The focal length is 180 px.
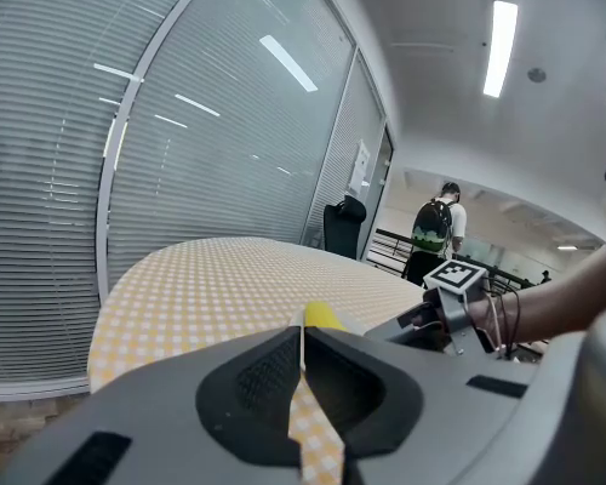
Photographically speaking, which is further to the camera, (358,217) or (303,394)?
(358,217)

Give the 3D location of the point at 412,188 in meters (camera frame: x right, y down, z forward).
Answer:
(2.085, -1.016, 3.128)

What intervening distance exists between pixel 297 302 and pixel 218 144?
0.631 meters

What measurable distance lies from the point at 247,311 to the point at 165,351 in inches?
5.52

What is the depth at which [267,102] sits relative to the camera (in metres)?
0.688

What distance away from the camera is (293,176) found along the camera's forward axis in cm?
99.9

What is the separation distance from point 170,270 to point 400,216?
373.0cm

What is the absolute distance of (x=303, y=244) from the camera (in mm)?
1304

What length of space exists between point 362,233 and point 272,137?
2.310 m

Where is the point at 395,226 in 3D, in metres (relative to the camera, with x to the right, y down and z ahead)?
(1.803, -0.315, 3.360)

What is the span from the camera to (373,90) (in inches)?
57.39

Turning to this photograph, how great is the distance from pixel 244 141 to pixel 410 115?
3.212 metres

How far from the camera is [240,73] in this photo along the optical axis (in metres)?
0.539

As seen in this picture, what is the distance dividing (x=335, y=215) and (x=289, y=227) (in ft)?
1.084

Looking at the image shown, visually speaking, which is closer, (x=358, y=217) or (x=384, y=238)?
(x=358, y=217)

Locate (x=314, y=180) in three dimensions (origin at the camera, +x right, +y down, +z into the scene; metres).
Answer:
(0.078, -0.413, 1.171)

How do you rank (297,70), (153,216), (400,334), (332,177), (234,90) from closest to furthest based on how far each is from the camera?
(400,334), (153,216), (234,90), (297,70), (332,177)

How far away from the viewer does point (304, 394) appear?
16.0 cm

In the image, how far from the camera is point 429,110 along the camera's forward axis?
89.77 inches

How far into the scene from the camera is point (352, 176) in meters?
1.591

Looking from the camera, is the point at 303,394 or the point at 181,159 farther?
the point at 181,159

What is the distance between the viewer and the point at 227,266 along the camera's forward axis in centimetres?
41.9

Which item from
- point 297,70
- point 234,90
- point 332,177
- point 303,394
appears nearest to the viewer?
point 303,394
